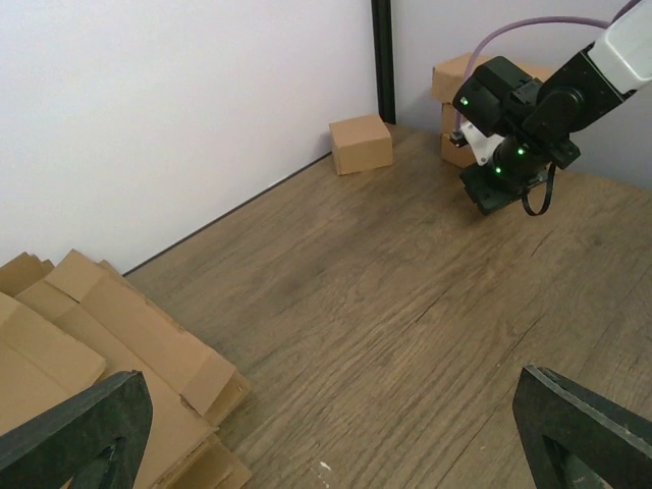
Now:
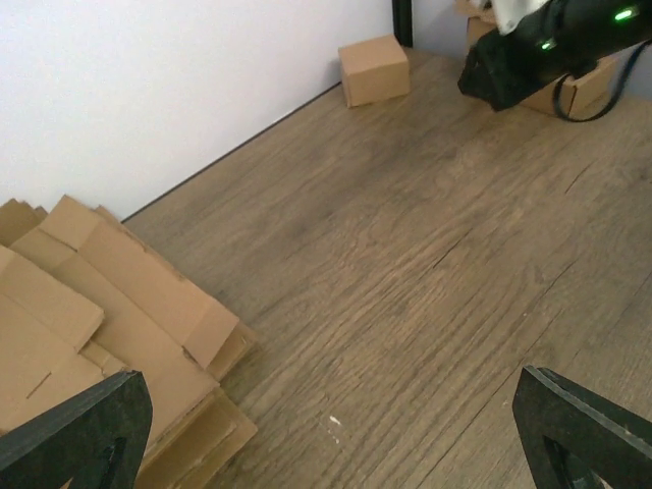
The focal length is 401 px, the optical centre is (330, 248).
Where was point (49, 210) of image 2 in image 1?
[56, 263]
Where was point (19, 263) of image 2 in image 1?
[24, 313]
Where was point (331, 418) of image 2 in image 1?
[322, 463]
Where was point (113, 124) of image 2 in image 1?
[124, 186]
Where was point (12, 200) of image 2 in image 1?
[24, 253]
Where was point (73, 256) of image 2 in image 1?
[75, 307]
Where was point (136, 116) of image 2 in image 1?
[144, 179]
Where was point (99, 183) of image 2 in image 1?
[105, 239]
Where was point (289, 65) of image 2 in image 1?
[285, 137]
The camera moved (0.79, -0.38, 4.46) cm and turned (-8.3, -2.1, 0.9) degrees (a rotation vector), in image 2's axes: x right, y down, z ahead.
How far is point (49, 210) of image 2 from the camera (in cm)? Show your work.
Same point in image 1: (56, 263)
Lens distortion: small
Corrected for the turn = (56, 263) rotated by (8.3, 2.1, -0.9) degrees = (76, 209)
Disparity in x = 76 - 49 = 27 px
Pixels from centre = 76 - 330 = -254 px
Depth = (focal length * move right - pixels from centre * move ahead) / disparity = (401 * 0.79 - (-254) * 4.46) / 27 = (316.79 - (-1132.84)) / 27 = 1449.63 / 27 = 53.7 cm
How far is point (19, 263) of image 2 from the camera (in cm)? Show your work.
Same point in image 1: (24, 313)
Lens distortion: small
Corrected for the turn = (24, 313) rotated by (8.3, 2.1, -0.9) degrees = (51, 258)
Disparity in x = 51 - 19 = 32 px
Pixels from centre = 51 - 330 = -279 px
Depth = (focal length * move right - pixels from centre * move ahead) / disparity = (401 * 0.79 - (-279) * 4.46) / 32 = (316.79 - (-1244.34)) / 32 = 1561.13 / 32 = 48.8 cm
